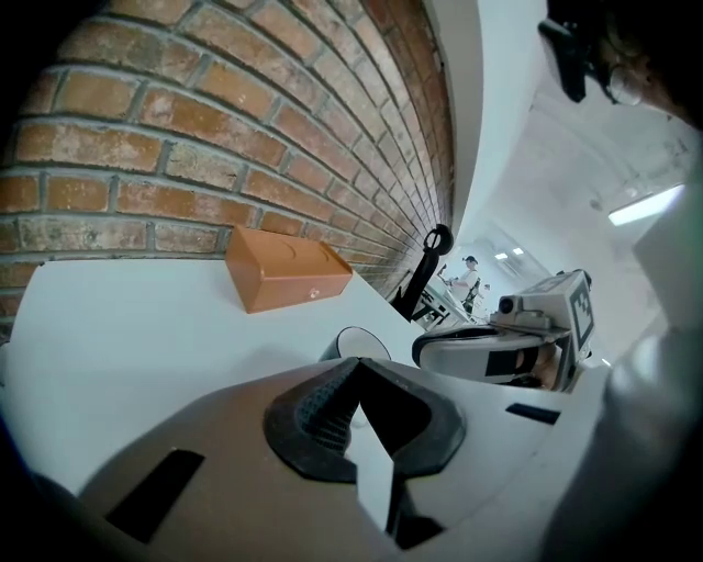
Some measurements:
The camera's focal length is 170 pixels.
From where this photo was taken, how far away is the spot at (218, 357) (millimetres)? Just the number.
155
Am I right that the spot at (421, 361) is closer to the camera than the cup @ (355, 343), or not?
yes
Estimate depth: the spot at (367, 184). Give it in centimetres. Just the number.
42.8
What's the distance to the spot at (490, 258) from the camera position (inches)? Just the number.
115.2
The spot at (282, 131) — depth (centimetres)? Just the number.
20.0
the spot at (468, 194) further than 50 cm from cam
yes
